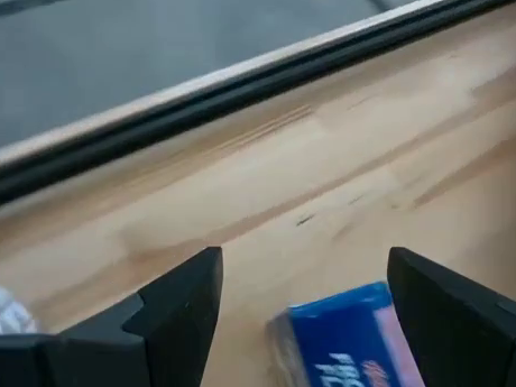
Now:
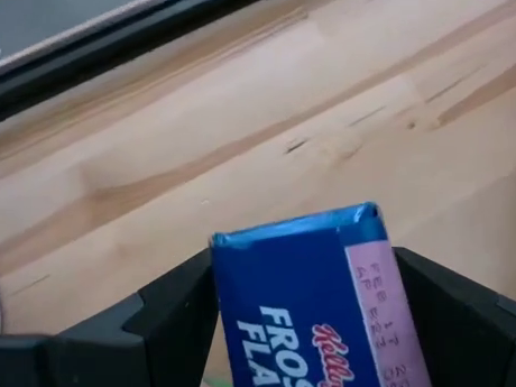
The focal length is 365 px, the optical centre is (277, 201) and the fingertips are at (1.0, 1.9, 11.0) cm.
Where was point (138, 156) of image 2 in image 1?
[175, 222]
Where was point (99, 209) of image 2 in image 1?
[139, 269]
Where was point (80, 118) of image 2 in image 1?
[124, 185]
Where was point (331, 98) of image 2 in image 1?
[333, 180]
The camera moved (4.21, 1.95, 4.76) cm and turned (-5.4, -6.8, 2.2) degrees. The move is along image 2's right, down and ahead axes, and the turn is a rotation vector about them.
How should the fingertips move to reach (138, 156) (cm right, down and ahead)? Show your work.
Same point in image 1: (175, 222)
Lens distortion: small
Without the rotation = (175, 222) rotated by (5.4, 6.8, -2.2) degrees = (221, 190)
Parallax in x = 221 - 138 = 83 px
Pixels from centre = 221 - 277 = -56 px
Depth = (focal length * move right - pixels from centre * move ahead) / parallax = (365 * 4.21 - (-56) * 4.76) / 83 = (1536.65 - (-266.56)) / 83 = 1803.21 / 83 = 21.7 cm
Right of the camera = (x - centre x) * depth / focal length = (138 - 277) * 21.7 / 365 = -8.3 cm
Down from the camera = (y - centre y) * depth / focal length = (156 - 201) * 21.7 / 365 = -2.7 cm
From the fingertips = (right, down, depth) - fingertips = (-8.3, -2.7, 21.7) - (1.0, 1.9, 11.0) = (-9.3, -4.6, 10.7) cm
Between the fingers? no
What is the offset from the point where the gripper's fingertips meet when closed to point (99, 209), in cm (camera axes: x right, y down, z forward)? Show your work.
Same point in image 1: (139, 269)
Lens distortion: small
Without the rotation = (139, 269) rotated by (5.4, 6.8, -2.2) degrees = (190, 236)
Parallax in x = 190 - 99 = 91 px
Pixels from centre = 190 - 277 = -87 px
Depth = (focal length * move right - pixels from centre * move ahead) / parallax = (365 * 4.21 - (-87) * 4.76) / 91 = (1536.65 - (-414.12)) / 91 = 1950.77 / 91 = 21.4 cm
Right of the camera = (x - centre x) * depth / focal length = (99 - 277) * 21.4 / 365 = -10.4 cm
Down from the camera = (y - centre y) * depth / focal length = (209 - 201) * 21.4 / 365 = 0.5 cm
From the fingertips = (right, down, depth) - fingertips = (-10.4, 0.5, 21.4) - (1.0, 1.9, 11.0) = (-11.4, -1.4, 10.4) cm
Between the fingers? no
